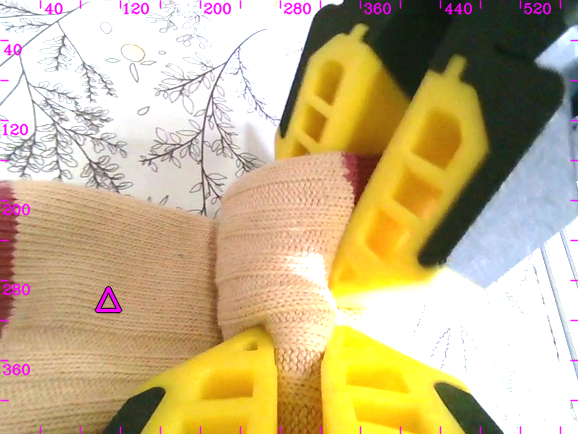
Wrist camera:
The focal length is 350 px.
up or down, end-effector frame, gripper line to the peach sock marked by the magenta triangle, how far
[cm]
up: 1.0 cm
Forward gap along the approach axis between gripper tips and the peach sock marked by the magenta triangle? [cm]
0.7 cm
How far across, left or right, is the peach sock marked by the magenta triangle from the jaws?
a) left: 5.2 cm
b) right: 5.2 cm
a
